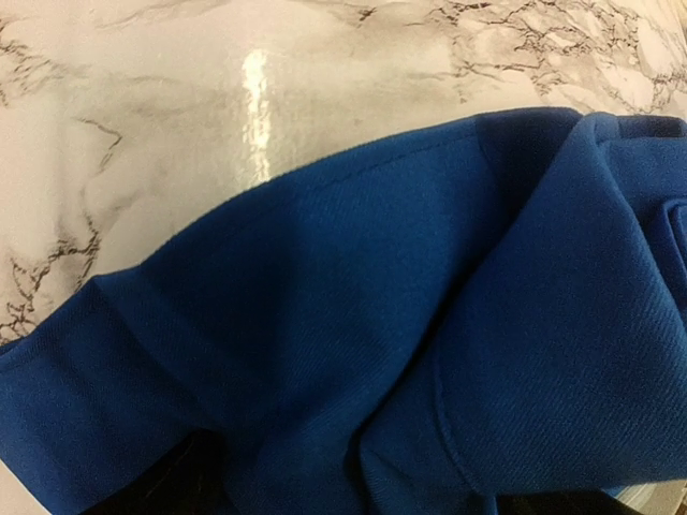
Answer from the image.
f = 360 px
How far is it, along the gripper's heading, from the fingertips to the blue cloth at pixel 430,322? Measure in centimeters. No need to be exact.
About 1 cm along the axis.

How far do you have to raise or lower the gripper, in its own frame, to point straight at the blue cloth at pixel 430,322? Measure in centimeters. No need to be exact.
It's 4 cm up.

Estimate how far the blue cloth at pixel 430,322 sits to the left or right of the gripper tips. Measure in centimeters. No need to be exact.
Best guess: 2 cm right.

